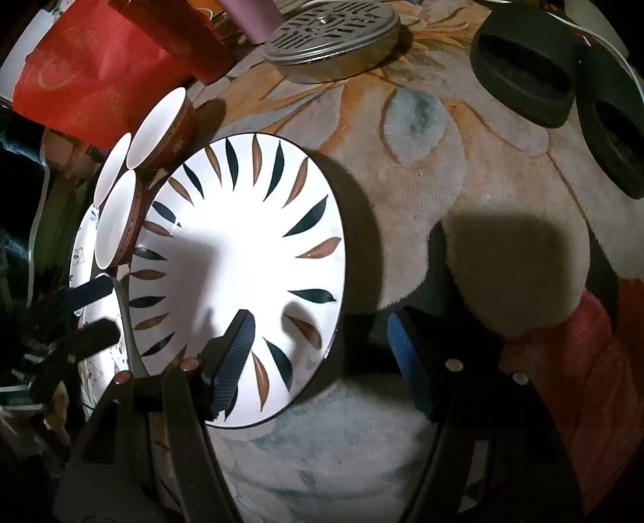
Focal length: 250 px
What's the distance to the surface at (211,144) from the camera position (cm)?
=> Roughly 17cm from the viewpoint.
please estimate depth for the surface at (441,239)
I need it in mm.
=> About 125mm.
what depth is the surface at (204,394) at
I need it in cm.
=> Depth: 7cm.
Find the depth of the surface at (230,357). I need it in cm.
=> The camera is 8cm from the surface at (230,357).
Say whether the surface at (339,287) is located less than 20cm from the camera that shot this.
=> yep
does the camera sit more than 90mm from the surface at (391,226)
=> yep
